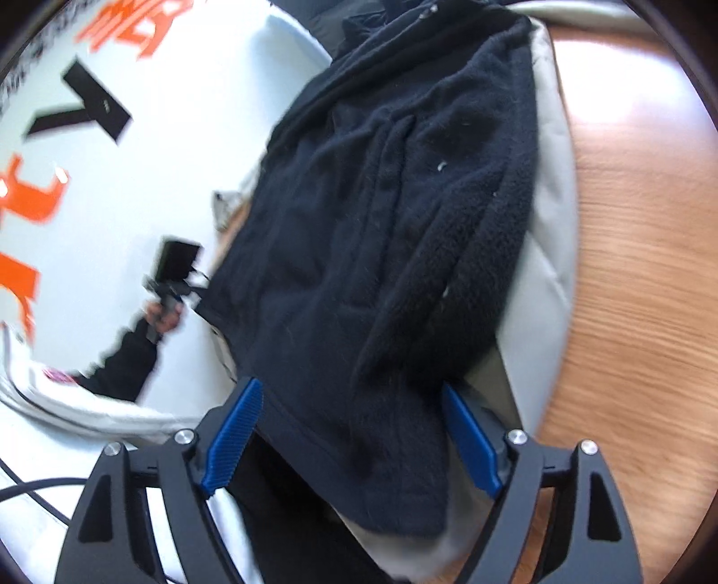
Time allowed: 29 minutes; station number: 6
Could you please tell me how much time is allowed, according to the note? The time allowed is 29 minutes.
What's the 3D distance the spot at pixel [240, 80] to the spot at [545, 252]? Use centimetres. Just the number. 116.9
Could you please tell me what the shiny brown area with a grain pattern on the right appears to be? It appears to be a wood-grained surface, such as a tabletop.
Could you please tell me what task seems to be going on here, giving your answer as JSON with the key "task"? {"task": "handling a dark fleece garment with a gripper, possibly to fold or arrange it"}
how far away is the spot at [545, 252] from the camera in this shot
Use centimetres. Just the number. 8.8
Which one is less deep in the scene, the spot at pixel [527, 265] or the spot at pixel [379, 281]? spot at pixel [527, 265]
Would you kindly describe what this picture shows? A gripper with blue pads reaches toward a dark navy fleece garment lying on pale fabric, with a wood-grained surface to the right and a hand holding a dark device in the background on the left.
